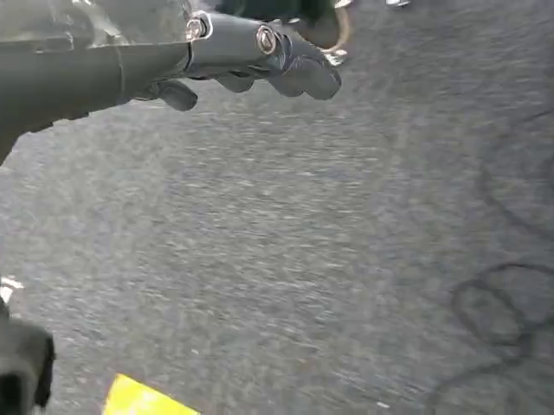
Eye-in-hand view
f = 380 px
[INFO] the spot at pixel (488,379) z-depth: 529 millimetres
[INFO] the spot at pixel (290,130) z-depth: 861 millimetres
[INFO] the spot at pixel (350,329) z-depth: 622 millimetres
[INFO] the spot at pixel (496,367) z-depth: 532 millimetres
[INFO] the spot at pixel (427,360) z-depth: 564 millimetres
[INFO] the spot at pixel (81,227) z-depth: 989 millimetres
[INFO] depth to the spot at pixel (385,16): 904 millimetres
